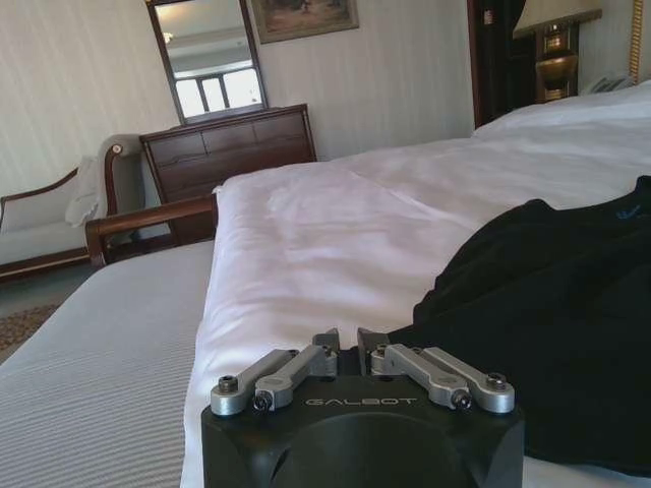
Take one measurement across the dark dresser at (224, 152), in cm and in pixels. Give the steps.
Physical span ≈ 112.2 cm
Endpoints: (151, 169), (310, 134)
Span in the image = sqrt((310 - 151)^2 + (169 - 134)^2) = 163 px
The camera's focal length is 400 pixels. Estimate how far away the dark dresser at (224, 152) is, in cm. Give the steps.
Distance = focal length * physical span / span in the image = 400 * 112.2 / 163 = 275.3 cm
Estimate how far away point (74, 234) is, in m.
2.55
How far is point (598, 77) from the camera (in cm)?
228.3
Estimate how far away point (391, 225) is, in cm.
54.1
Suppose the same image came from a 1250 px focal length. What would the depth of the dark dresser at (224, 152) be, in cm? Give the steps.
Distance = focal length * physical span / span in the image = 1250 * 112.2 / 163 = 860.4 cm
